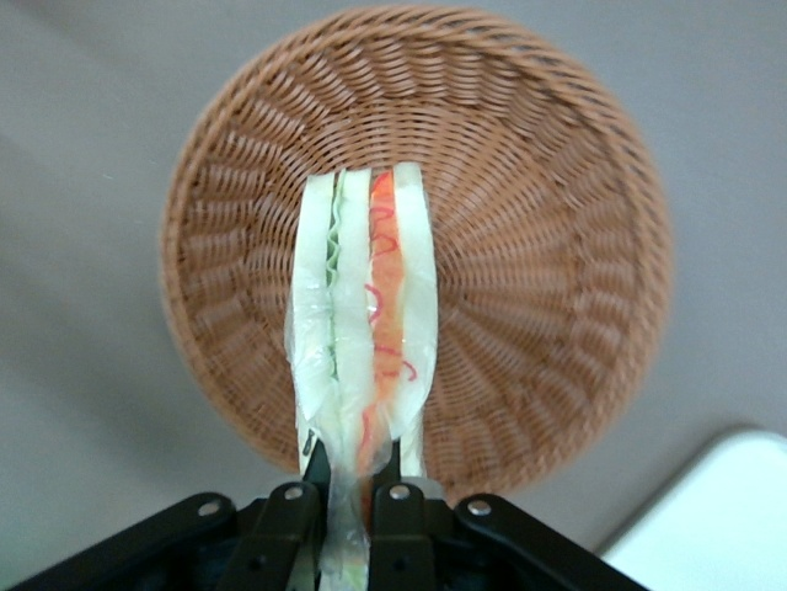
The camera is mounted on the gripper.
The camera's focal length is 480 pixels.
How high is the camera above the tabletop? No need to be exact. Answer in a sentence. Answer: It's 13 inches up.
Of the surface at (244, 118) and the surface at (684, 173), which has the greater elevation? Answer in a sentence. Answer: It's the surface at (244, 118).
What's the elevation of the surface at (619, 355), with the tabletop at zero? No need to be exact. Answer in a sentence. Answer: It's 2 inches up.
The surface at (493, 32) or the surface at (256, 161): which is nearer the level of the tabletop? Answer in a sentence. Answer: It's the surface at (256, 161).
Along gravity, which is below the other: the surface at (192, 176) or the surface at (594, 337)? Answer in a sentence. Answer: The surface at (594, 337) is lower.
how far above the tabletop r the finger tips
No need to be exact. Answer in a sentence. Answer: The drop is 7 inches.
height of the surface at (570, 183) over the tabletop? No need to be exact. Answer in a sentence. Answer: It's 1 inch up.
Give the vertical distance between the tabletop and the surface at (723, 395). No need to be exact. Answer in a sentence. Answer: Its height is 0 inches.
